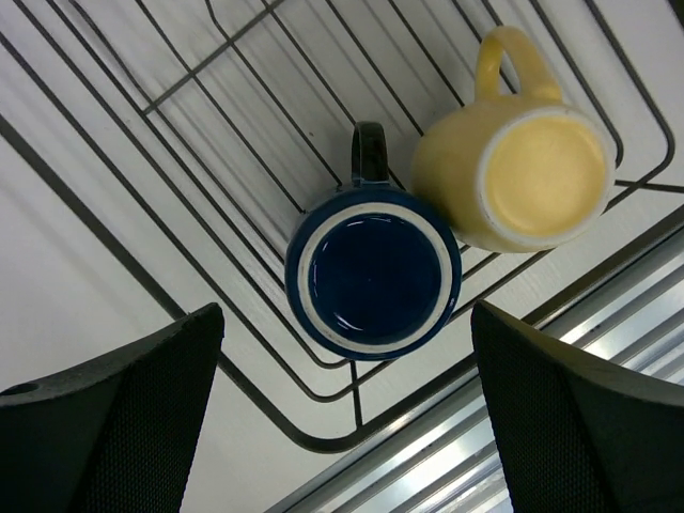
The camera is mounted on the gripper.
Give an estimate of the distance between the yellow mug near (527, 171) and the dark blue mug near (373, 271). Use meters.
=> Somewhere around 0.076 m.
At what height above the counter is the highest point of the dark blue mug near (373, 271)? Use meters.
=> It reaches 0.110 m.
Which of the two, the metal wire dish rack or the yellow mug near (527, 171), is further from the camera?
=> I think the metal wire dish rack.
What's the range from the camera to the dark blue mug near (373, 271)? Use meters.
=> Maybe 0.190 m.
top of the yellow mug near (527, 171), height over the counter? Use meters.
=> It reaches 0.126 m.
